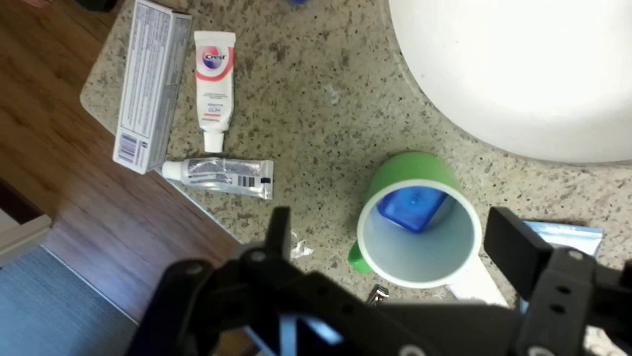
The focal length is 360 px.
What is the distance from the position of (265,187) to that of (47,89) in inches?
55.52

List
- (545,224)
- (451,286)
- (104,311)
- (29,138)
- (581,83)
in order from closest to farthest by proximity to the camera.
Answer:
(581,83) → (545,224) → (451,286) → (29,138) → (104,311)

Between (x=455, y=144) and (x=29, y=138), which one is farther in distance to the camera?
(x=29, y=138)

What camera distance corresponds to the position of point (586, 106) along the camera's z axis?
26.8 centimetres

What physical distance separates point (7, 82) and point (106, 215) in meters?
0.602

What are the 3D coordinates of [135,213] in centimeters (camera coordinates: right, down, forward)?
(-73.3, 13.8, 144.7)

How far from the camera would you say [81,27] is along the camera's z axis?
121.8 centimetres

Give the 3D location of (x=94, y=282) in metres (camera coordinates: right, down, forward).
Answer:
(-0.997, 0.461, 1.612)

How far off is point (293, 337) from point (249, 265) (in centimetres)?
2.5

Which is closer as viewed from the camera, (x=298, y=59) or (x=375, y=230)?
(x=375, y=230)

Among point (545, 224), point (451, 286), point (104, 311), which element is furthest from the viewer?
point (104, 311)

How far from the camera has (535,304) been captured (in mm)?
87

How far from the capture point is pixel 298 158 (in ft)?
1.058

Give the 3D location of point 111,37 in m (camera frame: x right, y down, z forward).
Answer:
(-0.184, -0.126, 0.323)

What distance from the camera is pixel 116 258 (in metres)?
1.542

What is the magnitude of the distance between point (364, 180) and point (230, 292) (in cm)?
21.8

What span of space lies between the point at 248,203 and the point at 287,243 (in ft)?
0.722

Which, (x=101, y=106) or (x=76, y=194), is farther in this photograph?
(x=76, y=194)

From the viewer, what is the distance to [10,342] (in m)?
1.867

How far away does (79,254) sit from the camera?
157.1 centimetres

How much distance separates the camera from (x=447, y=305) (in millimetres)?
96

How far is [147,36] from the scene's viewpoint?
0.935ft

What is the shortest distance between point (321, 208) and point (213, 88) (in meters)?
0.142
